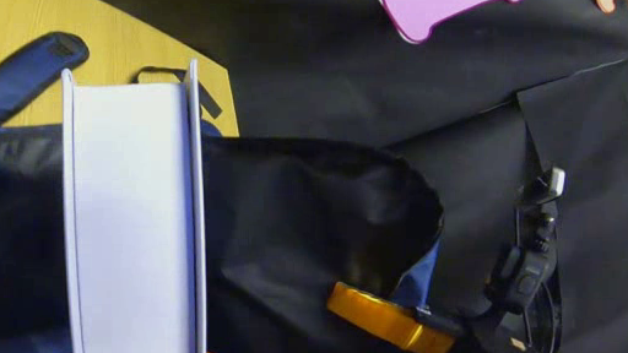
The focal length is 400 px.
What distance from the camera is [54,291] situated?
0.259 m

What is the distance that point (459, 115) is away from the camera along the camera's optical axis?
0.833 m

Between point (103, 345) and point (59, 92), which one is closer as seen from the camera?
point (103, 345)

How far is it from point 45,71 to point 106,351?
0.385 metres

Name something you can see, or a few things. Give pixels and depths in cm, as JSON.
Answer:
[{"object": "book", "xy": [134, 289], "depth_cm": 9.1}, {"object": "bag", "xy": [5, 240], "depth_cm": 22.6}]

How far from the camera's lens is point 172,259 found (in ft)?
0.315

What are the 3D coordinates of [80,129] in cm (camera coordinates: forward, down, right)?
(8.9, -1.5, -6.1)

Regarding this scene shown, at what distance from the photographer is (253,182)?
290 millimetres

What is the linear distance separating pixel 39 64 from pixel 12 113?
0.077 meters

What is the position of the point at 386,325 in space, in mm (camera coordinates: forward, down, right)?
(241, 107, 57)

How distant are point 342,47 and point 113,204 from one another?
0.666 metres

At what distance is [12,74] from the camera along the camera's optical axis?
290 mm

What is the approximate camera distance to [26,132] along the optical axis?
23.6 centimetres

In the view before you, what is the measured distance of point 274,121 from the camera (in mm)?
783

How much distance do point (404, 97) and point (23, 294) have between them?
0.769 meters

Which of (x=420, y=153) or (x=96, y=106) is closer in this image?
(x=96, y=106)

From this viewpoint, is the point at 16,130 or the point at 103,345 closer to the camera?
the point at 103,345

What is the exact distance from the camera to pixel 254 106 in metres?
0.777
